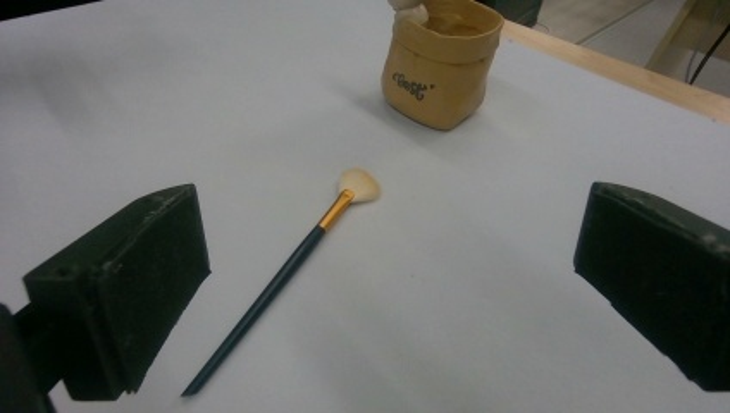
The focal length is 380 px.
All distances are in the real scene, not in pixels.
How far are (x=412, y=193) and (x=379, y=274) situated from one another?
68 mm

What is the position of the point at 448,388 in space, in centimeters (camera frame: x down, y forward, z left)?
(8.3, 16.9, -3.8)

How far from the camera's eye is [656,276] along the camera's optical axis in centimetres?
7.2

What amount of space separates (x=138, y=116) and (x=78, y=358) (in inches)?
12.37

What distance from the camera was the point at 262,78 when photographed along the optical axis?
0.354 metres

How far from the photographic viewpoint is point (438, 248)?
0.730 feet

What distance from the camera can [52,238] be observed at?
225mm

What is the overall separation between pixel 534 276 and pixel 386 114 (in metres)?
0.175

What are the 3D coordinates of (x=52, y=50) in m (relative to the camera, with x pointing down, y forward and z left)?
(-0.162, 0.387, 0.325)

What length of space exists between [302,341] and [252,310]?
0.031 meters

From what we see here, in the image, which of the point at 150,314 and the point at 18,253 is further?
the point at 18,253

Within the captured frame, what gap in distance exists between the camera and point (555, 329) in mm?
188

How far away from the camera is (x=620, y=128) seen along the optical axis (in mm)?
306

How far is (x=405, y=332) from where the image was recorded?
187 mm

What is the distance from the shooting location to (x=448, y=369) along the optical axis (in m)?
0.175

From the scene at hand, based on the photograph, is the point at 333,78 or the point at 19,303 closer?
the point at 19,303

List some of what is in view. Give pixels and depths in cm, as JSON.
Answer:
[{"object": "brush", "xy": [283, 284], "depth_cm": 20.3}]

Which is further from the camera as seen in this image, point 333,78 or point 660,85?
point 660,85
